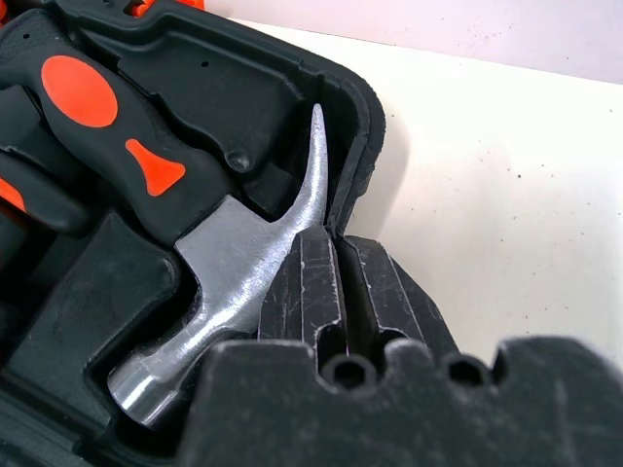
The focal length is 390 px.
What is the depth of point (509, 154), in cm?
15.6
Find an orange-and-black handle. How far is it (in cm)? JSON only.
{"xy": [26, 189], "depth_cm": 12.2}
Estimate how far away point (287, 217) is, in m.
0.112
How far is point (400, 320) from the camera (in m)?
0.065
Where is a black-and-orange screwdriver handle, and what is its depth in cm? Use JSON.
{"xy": [173, 184], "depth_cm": 12.3}
